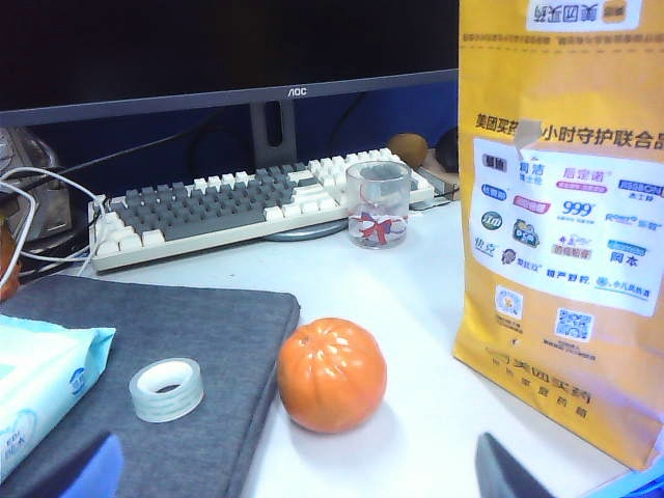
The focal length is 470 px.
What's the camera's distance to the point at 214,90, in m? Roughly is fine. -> The camera is separated from the point at 214,90 by 0.53 meters.
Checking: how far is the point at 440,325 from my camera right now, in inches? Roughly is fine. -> Looking through the camera, the point at 440,325 is about 17 inches away.
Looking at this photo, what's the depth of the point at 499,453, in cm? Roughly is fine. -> Along the camera's viewing axis, the point at 499,453 is 9 centimeters out.
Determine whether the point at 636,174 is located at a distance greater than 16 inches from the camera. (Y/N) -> N
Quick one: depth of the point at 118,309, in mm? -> Seen from the camera, the point at 118,309 lies at a depth of 433 millimeters.
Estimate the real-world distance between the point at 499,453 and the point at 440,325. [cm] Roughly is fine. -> The estimated distance from the point at 440,325 to the point at 499,453 is 36 centimeters.
